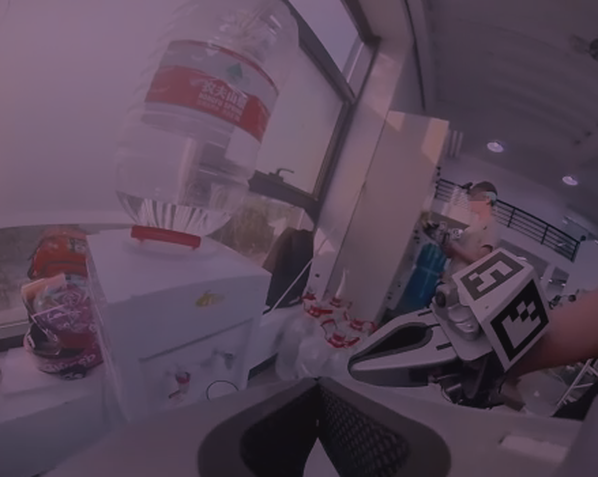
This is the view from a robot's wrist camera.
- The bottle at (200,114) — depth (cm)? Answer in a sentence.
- In camera coordinates, the bottle at (200,114) has a depth of 25.6 centimeters.
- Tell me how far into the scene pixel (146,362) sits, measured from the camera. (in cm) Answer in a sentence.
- The distance between the camera and pixel (146,362) comes out to 23.3 centimeters.
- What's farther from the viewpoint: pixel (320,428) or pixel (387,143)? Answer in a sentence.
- Of pixel (320,428) and pixel (387,143), the one with the larger depth is pixel (387,143).
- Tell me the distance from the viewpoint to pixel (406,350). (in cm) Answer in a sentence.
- From where the picture was taken, pixel (406,350) is about 15.8 centimeters away.
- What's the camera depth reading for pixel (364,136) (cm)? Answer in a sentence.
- The z-distance from the camera to pixel (364,136) is 139.8 centimeters.
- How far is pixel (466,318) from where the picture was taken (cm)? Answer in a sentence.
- The image puts pixel (466,318) at a depth of 13.7 centimeters.
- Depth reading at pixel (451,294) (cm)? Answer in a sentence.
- As far as I can tell, pixel (451,294) is 16.4 centimeters from the camera.
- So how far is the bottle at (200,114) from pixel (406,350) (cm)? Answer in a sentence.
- The bottle at (200,114) and pixel (406,350) are 37.2 centimeters apart.
